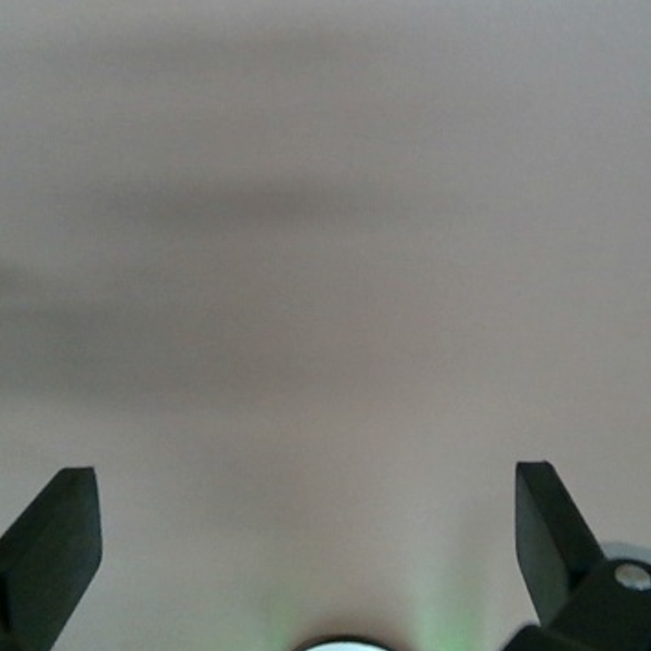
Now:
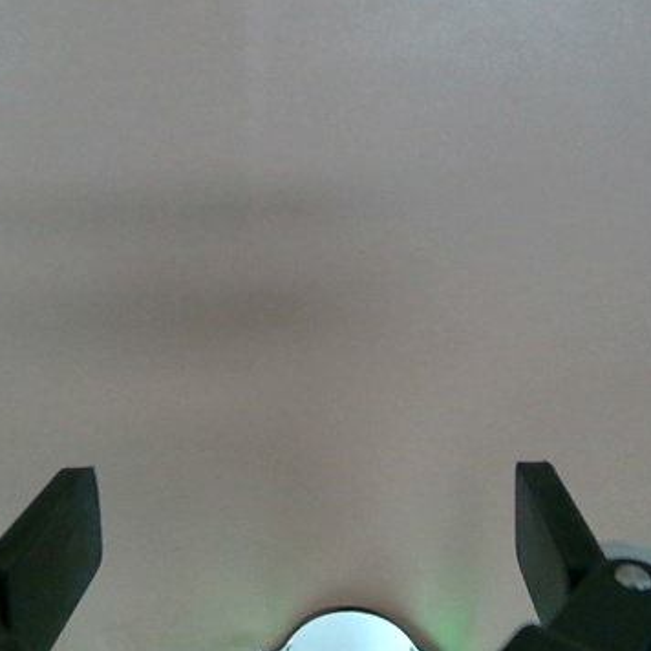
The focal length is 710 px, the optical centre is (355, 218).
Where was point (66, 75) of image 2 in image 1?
[5, 95]
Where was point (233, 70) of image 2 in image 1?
[196, 88]
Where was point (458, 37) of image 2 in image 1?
[463, 46]
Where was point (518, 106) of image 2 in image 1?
[535, 129]
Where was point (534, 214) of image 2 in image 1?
[552, 251]
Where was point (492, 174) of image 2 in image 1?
[503, 206]
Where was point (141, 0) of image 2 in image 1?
[83, 6]
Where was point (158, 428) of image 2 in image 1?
[138, 466]
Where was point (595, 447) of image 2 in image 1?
[612, 493]
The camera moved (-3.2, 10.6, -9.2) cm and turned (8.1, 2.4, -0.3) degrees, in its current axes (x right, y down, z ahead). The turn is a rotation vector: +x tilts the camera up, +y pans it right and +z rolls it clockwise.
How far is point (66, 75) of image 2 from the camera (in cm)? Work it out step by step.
In image 1: (5, 95)
Lens distortion: small
Corrected for the turn = (5, 95) rotated by (-8.1, -2.4, 0.3) degrees = (-27, 193)
Parallax in y = 193 - 75 = 118 px
Pixels from centre = 193 - 218 = -25 px
Depth = (focal length × move down - pixels from centre × move ahead) / parallax = (710 × 10.6 - (-25) × (-9.2)) / 118 = (7526 - 230) / 118 = 7296 / 118 = 61.8 cm
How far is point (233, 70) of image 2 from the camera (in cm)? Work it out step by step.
In image 1: (196, 88)
Lens distortion: small
Corrected for the turn = (196, 88) rotated by (-8.1, -2.4, 0.3) degrees = (168, 188)
Parallax in y = 188 - 70 = 118 px
Pixels from centre = 188 - 218 = -30 px
Depth = (focal length × move down - pixels from centre × move ahead) / parallax = (710 × 10.6 - (-30) × (-9.2)) / 118 = (7526 - 276) / 118 = 7250 / 118 = 61.4 cm
